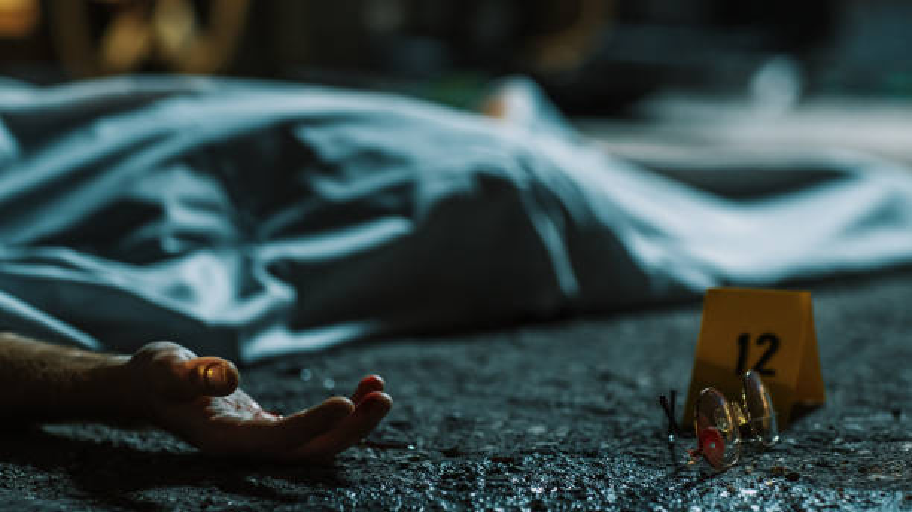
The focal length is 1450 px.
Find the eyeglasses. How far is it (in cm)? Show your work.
Location: (727, 423)
Endpoints: (668, 439), (774, 410)
Span in the image = sqrt((774 - 668)**2 + (439 - 410)**2) = 110 px
Physical span ~ 8.2 cm
Depth = focal length * physical span / span in the image = 1450 * 8.2 / 110 = 108.1 cm
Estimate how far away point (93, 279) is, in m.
1.37
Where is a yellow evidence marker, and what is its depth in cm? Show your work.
Location: (757, 347)
Endpoints: (701, 331), (818, 366)
Span in the image = sqrt((818 - 701)**2 + (366 - 331)**2) = 122 px
Physical span ~ 10.2 cm
Depth = focal length * physical span / span in the image = 1450 * 10.2 / 122 = 121.2 cm
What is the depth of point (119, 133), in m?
1.56
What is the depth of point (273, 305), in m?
1.49
